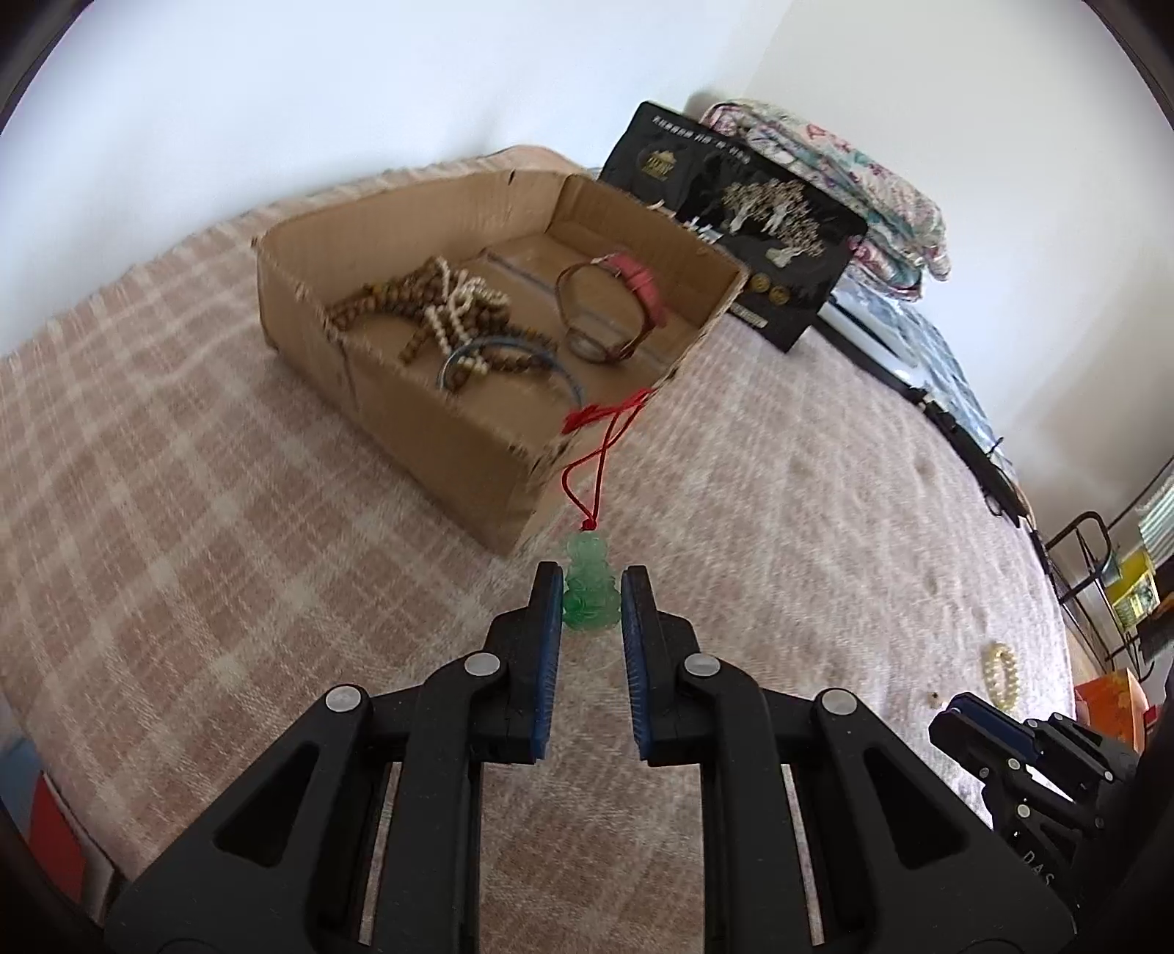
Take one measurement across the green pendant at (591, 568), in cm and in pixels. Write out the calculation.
Actual size: about 2.8 cm
Edges: (591, 531), (591, 629)
Size in the image = 629 - 531 = 98 px
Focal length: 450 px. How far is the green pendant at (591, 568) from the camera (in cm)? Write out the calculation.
Depth = focal length * actual size / size in the image = 450 * 2.8 / 98 = 12.9 cm
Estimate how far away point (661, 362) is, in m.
0.27
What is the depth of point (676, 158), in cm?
33.1
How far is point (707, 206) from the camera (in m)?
0.34
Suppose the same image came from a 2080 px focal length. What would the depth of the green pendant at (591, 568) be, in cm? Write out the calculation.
Depth = focal length * actual size / size in the image = 2080 * 2.8 / 98 = 59.4 cm
